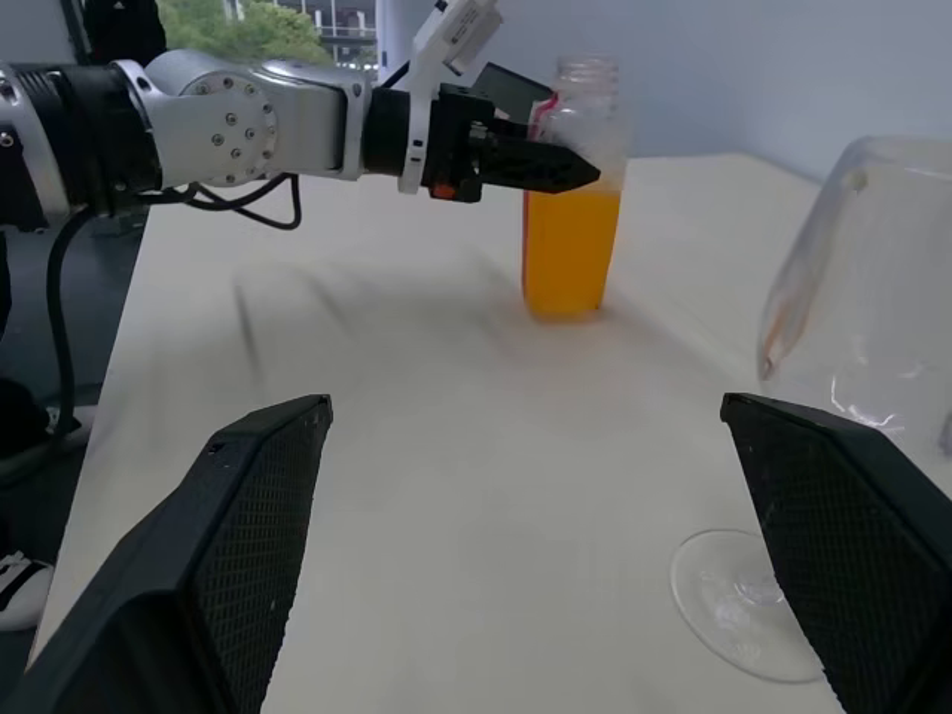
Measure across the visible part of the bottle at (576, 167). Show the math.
Physical span ≈ 17.6 cm
Edge pixels: (561, 319), (588, 57)
Span in the image = √((588 - 561)² + (319 - 57)²) = 263 px
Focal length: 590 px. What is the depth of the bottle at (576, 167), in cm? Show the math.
Distance = focal length · physical span / span in the image = 590 · 17.6 / 263 = 39.5 cm
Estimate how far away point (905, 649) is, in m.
0.061
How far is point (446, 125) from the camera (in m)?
0.332
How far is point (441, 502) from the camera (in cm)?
27.8
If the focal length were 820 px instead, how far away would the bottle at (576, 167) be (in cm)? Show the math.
Distance = focal length · physical span / span in the image = 820 · 17.6 / 263 = 54.9 cm
